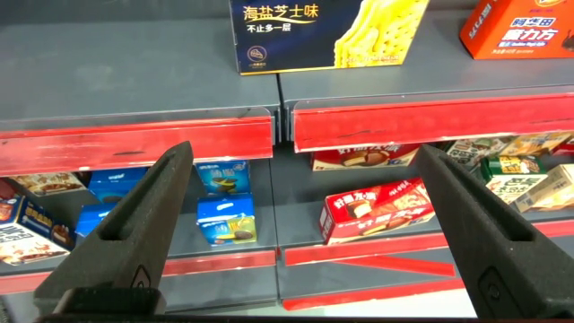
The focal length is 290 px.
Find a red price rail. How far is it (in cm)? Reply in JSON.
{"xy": [134, 143], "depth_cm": 24.7}
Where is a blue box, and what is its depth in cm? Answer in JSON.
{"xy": [324, 36], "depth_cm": 24.4}
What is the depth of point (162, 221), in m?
0.092
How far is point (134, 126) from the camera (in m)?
0.243
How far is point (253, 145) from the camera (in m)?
0.257
